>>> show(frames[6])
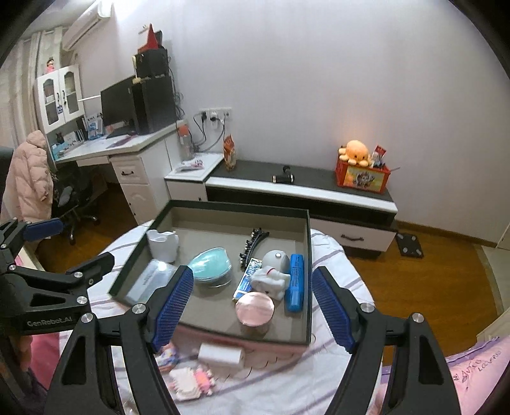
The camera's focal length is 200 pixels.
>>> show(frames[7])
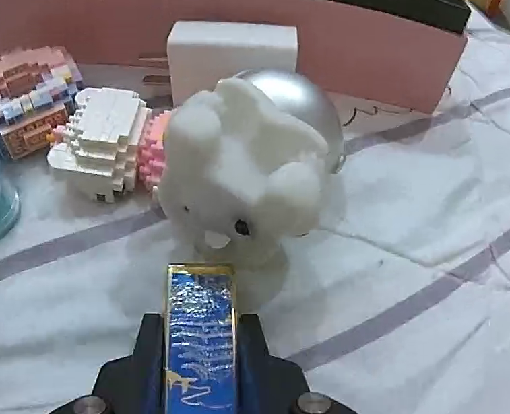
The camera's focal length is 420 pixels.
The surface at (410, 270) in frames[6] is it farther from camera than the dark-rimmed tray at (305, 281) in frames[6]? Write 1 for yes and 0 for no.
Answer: 1
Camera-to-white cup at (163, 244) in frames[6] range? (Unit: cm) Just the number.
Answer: 30.3
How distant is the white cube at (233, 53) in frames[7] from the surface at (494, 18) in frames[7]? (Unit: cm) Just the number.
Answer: 124.2
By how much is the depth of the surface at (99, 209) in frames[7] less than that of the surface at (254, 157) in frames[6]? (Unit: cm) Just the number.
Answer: 122.8
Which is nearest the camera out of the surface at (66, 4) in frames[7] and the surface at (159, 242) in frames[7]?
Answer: surface at (159, 242) in frames[7]
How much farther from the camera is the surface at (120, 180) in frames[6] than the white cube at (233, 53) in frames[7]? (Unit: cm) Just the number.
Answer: 94.4
